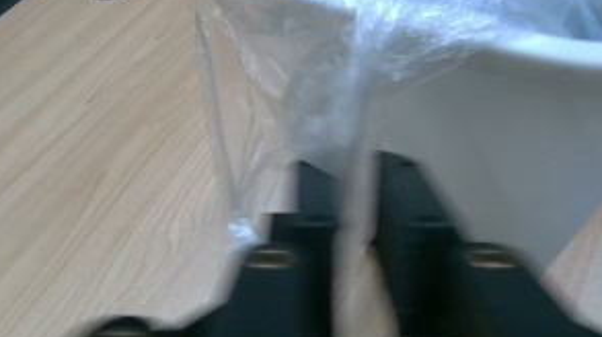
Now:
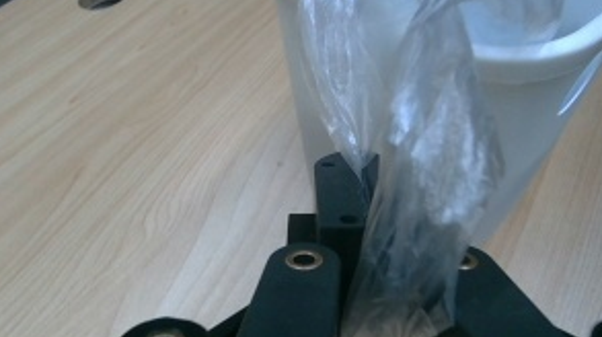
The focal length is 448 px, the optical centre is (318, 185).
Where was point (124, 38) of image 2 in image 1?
[140, 27]
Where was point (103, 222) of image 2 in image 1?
[126, 235]
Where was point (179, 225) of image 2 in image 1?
[206, 234]
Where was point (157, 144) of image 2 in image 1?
[178, 144]
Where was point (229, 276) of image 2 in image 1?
hidden
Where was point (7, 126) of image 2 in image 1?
[26, 132]
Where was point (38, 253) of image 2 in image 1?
[61, 271]
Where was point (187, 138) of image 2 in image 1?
[211, 136]
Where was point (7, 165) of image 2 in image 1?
[27, 175]
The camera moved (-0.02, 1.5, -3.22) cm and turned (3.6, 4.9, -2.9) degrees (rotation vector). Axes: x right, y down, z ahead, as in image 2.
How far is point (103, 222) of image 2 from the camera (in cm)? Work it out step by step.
Match in image 1: (126, 235)
Lens distortion: small
With the camera's turn undone = (126, 235) rotated by (-3.6, -4.9, 2.9) degrees = (74, 255)
Parallax in y = 255 - 222 = 33 px
Pixels from centre = 255 - 185 = 70 px
Depth = (focal length * move down - pixels from centre * move ahead) / parallax = (448 * 1.5 - 70 * (-3.22)) / 33 = (672 - (-225.4)) / 33 = 897.4 / 33 = 27.2 cm
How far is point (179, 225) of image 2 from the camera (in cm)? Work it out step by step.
Match in image 1: (206, 234)
Lens distortion: small
With the camera's turn undone = (206, 234) rotated by (-3.6, -4.9, 2.9) degrees = (160, 257)
Parallax in y = 257 - 225 = 32 px
Pixels from centre = 257 - 185 = 72 px
Depth = (focal length * move down - pixels from centre * move ahead) / parallax = (448 * 1.5 - 72 * (-3.22)) / 32 = (672 - (-231.84)) / 32 = 903.84 / 32 = 28.2 cm
